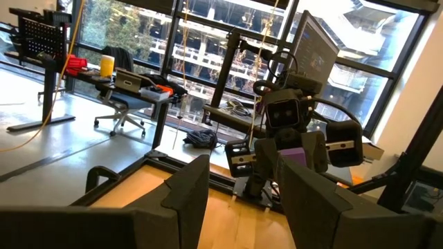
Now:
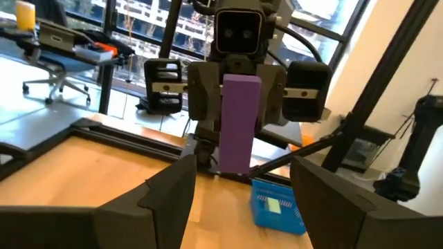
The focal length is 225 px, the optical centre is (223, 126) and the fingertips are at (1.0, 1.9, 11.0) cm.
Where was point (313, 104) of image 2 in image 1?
[353, 152]
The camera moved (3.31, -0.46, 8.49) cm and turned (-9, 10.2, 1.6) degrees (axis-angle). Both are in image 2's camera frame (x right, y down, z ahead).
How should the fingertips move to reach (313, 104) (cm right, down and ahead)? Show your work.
Same point in image 1: (353, 152)
Lens distortion: small
With the camera's turn undone = (353, 152) rotated by (9, -10.2, -1.6) degrees = (304, 113)
Disparity in x = 304 - 313 = -9 px, too small to triangulate
Depth by eye: about 24.4 cm
Right of the camera = (x - centre x) * depth / focal length = (313 - 223) * 24.4 / 225 = 9.8 cm
Down from the camera = (y - centre y) * depth / focal length = (104 - 126) * 24.4 / 225 = -2.4 cm
Offset = (right, down, depth) - fingertips = (9.8, -2.4, 24.4) - (1.0, 1.9, 11.0) = (8.8, -4.3, 13.4) cm
Between the fingers? no
